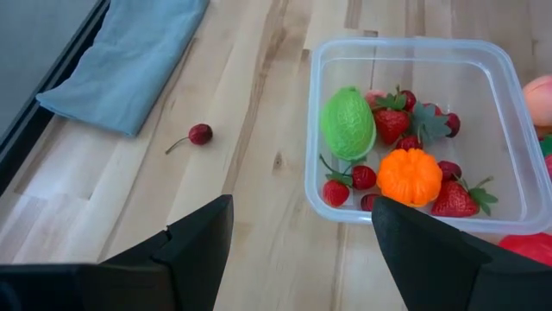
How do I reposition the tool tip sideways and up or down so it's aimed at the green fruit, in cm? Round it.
right: 5 cm; up: 0 cm

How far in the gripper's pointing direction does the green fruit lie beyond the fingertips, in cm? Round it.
14 cm

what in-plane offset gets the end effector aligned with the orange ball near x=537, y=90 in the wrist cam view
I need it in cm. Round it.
right: 23 cm; up: 3 cm

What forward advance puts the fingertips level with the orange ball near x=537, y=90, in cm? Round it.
17 cm

